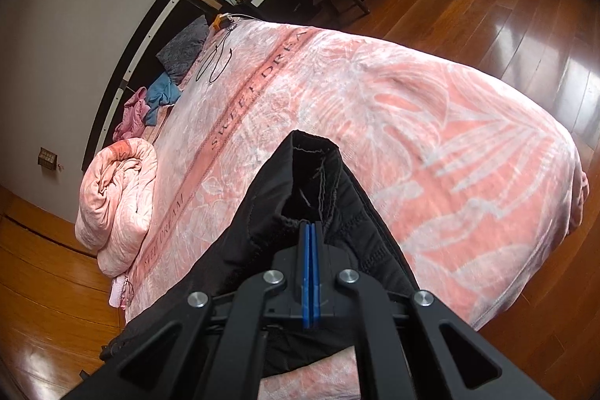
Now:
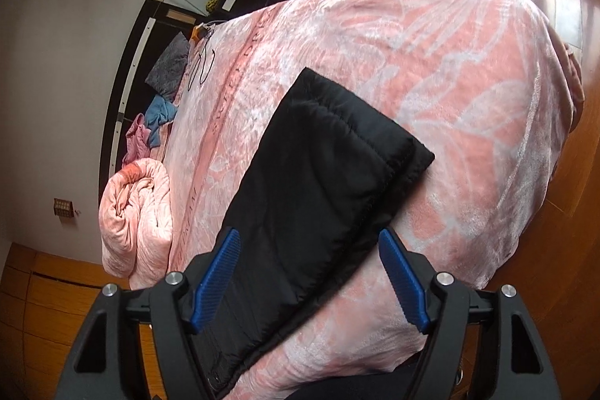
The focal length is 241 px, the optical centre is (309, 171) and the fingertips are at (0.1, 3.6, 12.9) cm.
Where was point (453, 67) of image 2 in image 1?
[474, 215]
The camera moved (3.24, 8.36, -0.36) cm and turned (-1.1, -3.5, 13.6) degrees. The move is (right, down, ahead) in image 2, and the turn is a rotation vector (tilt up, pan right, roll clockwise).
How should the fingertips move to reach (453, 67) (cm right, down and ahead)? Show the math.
Same point in image 1: (474, 215)
Lens distortion: too large to triangulate
Depth by eye ≈ 15.7 cm
Right of the camera ≈ 11.7 cm
Down from the camera ≈ -8.5 cm
From the fingertips = (right, down, depth) - fingertips = (11.7, -8.5, 15.7) - (0.1, 3.6, 12.9) = (11.6, -12.1, 2.8) cm
Between the fingers? no
